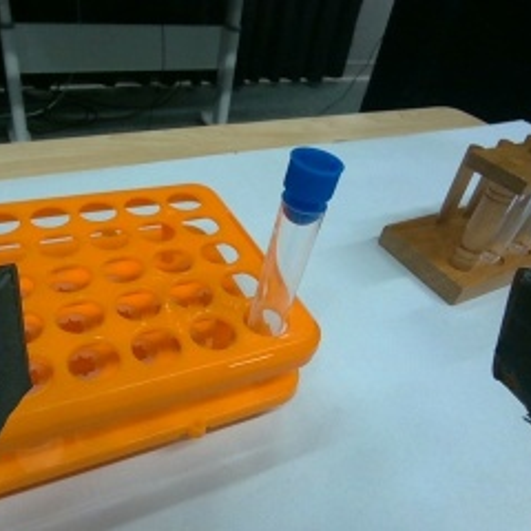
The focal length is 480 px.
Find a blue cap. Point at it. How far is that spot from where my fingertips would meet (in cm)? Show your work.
Where the fingertips would meet: pixel (255, 298), depth ≈ 11.4 cm
Blue cap: pixel (313, 171), depth ≈ 14.0 cm
Forward = object depth - fingertip depth = 14.0 - 11.4 = 2.6 cm
Right of the fingertips ≈ 1.9 cm
Down from the fingertips ≈ -3.5 cm
Straight-line distance = √(forward² + right² + down²) = √(2.6² + 1.9² + (-3.5)²) = 4.8 cm
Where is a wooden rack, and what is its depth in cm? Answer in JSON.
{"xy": [436, 242], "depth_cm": 31.5}
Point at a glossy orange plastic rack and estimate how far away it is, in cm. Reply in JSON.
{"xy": [153, 370], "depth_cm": 16.5}
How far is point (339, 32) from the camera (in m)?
2.459
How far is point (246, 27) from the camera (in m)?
2.206
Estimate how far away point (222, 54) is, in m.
1.729
